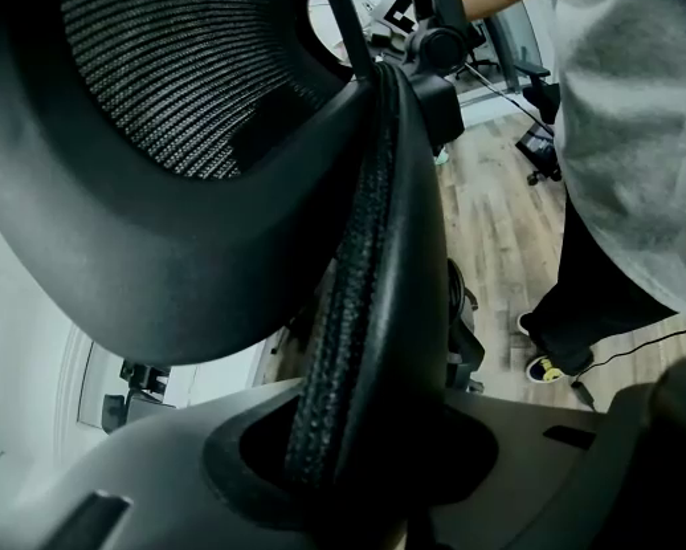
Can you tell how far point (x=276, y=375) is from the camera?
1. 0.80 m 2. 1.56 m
2
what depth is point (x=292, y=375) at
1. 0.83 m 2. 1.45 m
2
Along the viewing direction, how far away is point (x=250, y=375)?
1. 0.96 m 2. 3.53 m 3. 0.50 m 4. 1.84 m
3
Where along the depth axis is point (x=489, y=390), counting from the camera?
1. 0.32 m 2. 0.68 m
2
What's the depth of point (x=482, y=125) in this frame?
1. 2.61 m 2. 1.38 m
2
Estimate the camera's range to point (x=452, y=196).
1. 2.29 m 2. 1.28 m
2
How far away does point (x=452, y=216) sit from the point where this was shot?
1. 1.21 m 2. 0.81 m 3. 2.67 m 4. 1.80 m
1
